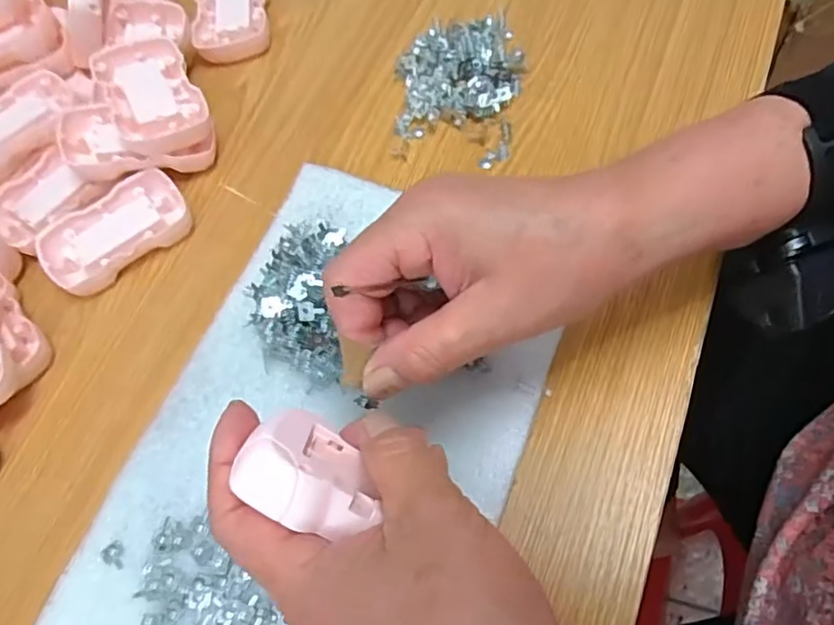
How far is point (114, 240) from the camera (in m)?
0.357
